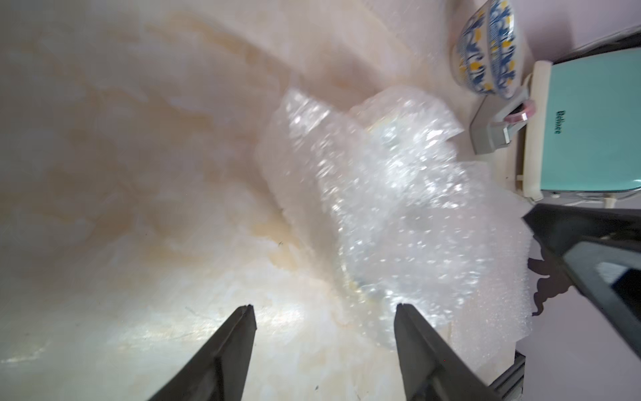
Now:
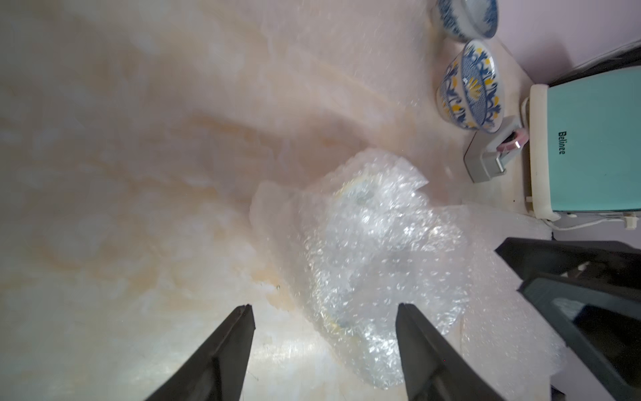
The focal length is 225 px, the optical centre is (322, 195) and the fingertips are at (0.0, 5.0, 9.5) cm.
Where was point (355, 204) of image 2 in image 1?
[383, 147]
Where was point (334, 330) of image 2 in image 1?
[355, 288]
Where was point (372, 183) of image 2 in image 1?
[400, 126]
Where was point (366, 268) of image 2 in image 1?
[386, 223]
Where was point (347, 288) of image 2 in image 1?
[368, 242]
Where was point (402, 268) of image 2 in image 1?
[423, 226]
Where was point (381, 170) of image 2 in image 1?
[414, 111]
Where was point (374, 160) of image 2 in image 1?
[409, 97]
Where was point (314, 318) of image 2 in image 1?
[334, 274]
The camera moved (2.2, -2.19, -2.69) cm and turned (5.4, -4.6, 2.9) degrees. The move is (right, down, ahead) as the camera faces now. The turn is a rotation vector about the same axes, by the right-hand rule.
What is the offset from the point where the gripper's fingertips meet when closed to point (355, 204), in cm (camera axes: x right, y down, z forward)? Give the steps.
Match in image 1: (383, 147)
Lens distortion: small
Corrected for the turn = (383, 147) rotated by (-5.4, 4.6, -2.9) degrees = (400, 164)
Parallax in x = 400 − 355 = 45 px
Pixels from centre = 400 − 322 = 78 px
Depth = (focal length × move right − pixels from centre × move ahead) ÷ parallax = (225 × 2.2 − 78 × (-2.69)) ÷ 45 = (495 − (-209.82)) ÷ 45 = 704.82 ÷ 45 = 15.7 cm
Right of the camera = (x − centre x) × depth ÷ focal length = (355 − 322) × 15.7 ÷ 225 = 2.3 cm
Down from the camera = (y − centre y) × depth ÷ focal length = (204 − 195) × 15.7 ÷ 225 = 0.6 cm
Offset = (right, down, depth) − fingertips = (2.3, 0.6, 15.7) − (0.0, 5.0, 9.5) = (2.3, -4.4, 6.2) cm
Between the fingers? no
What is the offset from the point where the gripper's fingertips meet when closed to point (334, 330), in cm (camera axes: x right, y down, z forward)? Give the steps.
Match in image 1: (355, 288)
Lens distortion: small
Corrected for the turn = (355, 288) rotated by (-5.4, 4.6, -2.9) degrees = (381, 313)
Parallax in x = 381 − 334 = 47 px
Pixels from centre = 381 − 322 = 59 px
Depth = (focal length × move right − pixels from centre × move ahead) ÷ parallax = (225 × 2.2 − 59 × (-2.69)) ÷ 47 = (495 − (-158.71)) ÷ 47 = 653.71 ÷ 47 = 13.9 cm
Right of the camera ≈ 0.8 cm
Down from the camera ≈ 7.8 cm
Offset = (right, down, depth) − fingertips = (0.8, 7.8, 13.9) − (0.0, 5.0, 9.5) = (0.8, 2.8, 4.4) cm
Between the fingers? no
